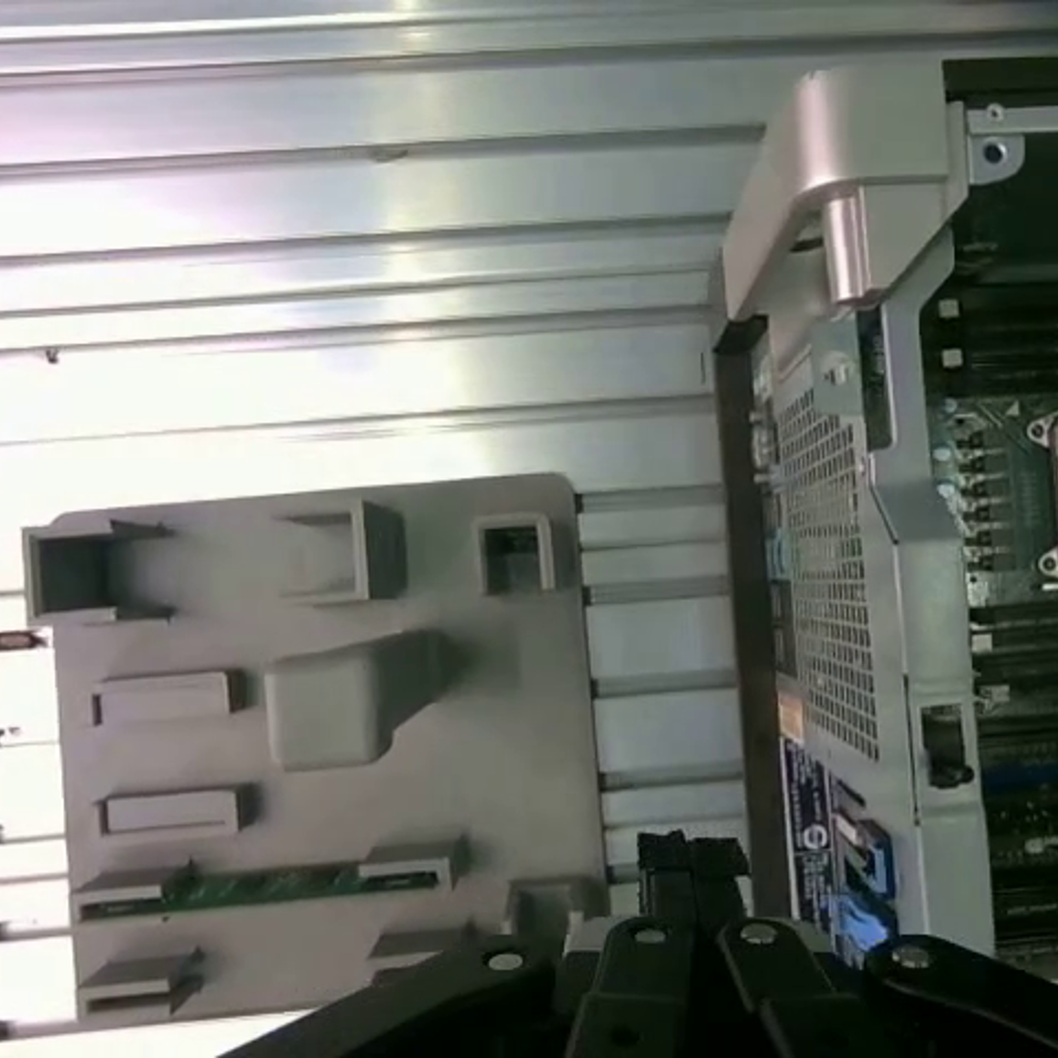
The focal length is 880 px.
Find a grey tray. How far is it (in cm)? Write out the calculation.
Pixel: (530, 730)
Opposite edges: (62, 771), (592, 725)
Apparent size = √((592 - 62)² + (771 - 725)²) = 532 px
Real size ≈ 21.7 cm
Distance from the camera = focal length · real size / apparent size = 880 · 21.7 / 532 = 35.9 cm
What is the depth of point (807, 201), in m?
0.222
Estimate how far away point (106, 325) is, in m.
0.370
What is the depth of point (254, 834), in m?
0.357
